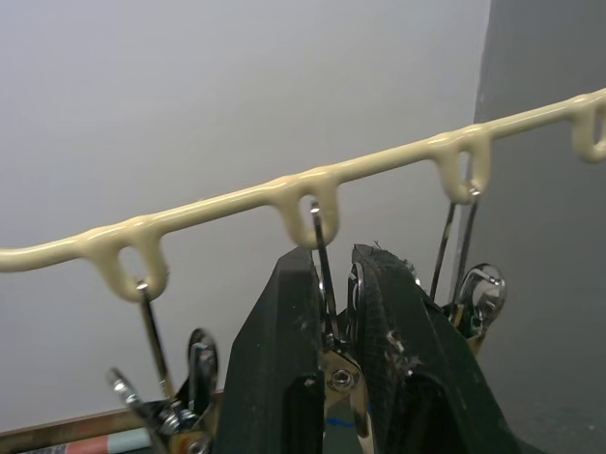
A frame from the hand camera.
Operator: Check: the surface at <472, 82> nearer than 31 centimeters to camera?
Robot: no
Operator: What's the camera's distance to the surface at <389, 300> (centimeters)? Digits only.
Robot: 7.2
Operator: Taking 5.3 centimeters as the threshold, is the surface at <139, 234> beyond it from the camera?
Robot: yes
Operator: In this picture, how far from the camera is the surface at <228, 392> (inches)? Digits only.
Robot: 2.4
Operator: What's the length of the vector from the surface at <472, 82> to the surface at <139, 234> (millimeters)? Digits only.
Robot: 826
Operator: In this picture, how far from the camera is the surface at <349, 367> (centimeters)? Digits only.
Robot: 8.6
